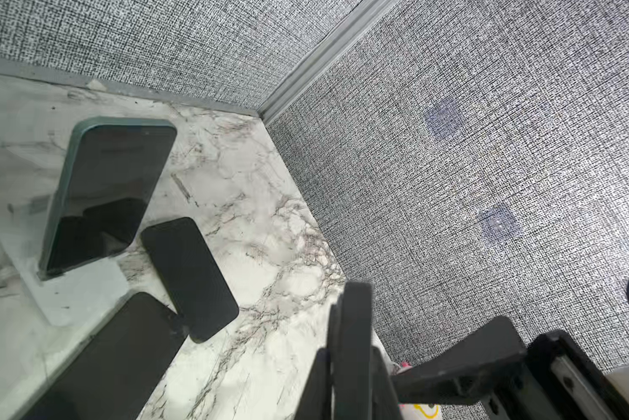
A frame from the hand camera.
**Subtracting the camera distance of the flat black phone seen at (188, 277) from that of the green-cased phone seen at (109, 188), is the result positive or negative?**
Negative

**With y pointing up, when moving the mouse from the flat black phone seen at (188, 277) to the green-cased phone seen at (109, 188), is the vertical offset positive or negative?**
Positive

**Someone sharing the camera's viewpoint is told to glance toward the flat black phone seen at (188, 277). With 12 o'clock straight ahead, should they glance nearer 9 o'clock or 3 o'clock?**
9 o'clock

